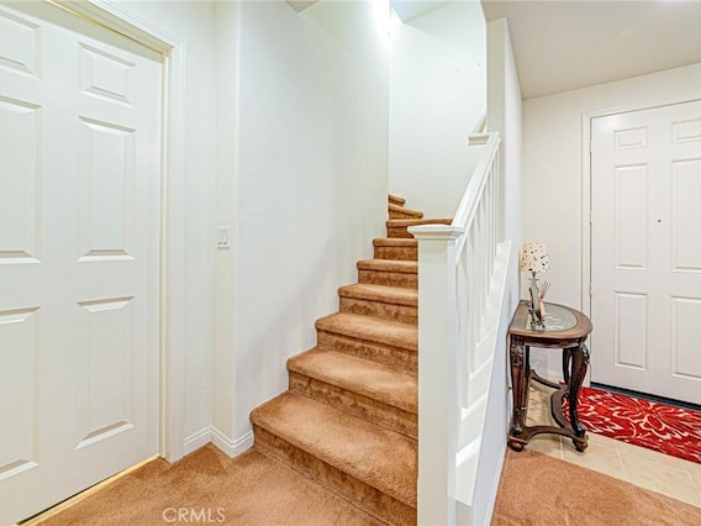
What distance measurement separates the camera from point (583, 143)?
265cm

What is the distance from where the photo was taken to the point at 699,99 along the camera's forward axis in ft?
7.36

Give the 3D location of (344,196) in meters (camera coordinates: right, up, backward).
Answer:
(-0.04, 0.52, -2.58)

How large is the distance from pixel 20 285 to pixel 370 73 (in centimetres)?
272

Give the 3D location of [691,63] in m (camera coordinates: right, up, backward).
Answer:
(2.45, 1.43, -2.24)

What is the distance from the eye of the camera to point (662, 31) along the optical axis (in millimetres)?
1911

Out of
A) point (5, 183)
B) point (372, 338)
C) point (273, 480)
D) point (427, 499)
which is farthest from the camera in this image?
point (372, 338)

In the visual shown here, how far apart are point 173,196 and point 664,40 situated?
3086 mm

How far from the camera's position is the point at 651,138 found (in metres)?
2.41

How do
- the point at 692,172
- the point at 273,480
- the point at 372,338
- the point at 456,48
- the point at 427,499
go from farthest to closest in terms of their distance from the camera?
the point at 456,48, the point at 692,172, the point at 372,338, the point at 273,480, the point at 427,499

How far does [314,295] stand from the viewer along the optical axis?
7.38ft

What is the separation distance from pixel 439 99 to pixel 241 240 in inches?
116

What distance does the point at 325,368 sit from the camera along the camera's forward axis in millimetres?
1899

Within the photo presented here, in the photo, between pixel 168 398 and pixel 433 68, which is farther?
pixel 433 68

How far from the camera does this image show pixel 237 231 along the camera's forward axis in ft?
5.71

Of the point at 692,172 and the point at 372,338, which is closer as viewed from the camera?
the point at 372,338

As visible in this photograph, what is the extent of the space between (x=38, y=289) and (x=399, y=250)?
7.15 ft

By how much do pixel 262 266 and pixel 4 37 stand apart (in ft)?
4.27

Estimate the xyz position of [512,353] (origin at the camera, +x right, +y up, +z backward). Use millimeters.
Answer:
(917, -510, -1805)

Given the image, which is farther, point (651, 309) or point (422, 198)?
point (422, 198)

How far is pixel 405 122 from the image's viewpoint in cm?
385

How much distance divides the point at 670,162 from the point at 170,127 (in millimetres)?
3354

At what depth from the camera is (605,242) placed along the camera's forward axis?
8.50 feet
